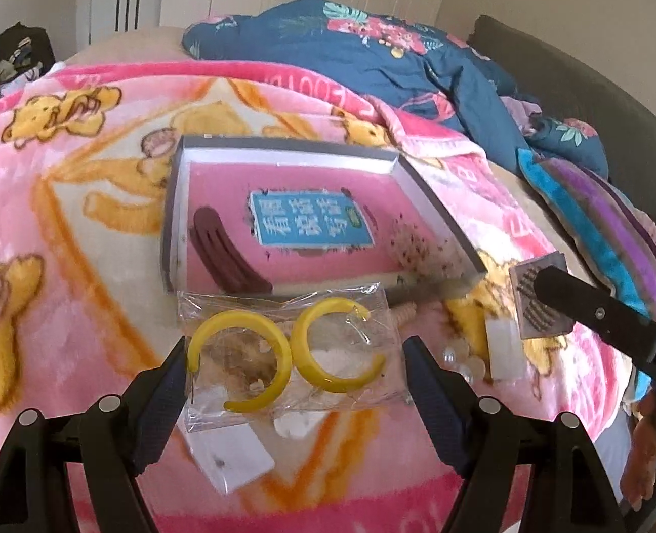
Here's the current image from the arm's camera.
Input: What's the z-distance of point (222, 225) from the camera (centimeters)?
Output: 26.3
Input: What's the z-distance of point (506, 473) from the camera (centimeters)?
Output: 4.9
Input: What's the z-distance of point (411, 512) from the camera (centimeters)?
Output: 16.2
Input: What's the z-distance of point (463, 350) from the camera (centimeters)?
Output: 24.4
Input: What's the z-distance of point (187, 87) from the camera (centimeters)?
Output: 44.7
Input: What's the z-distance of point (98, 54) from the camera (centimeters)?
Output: 63.1
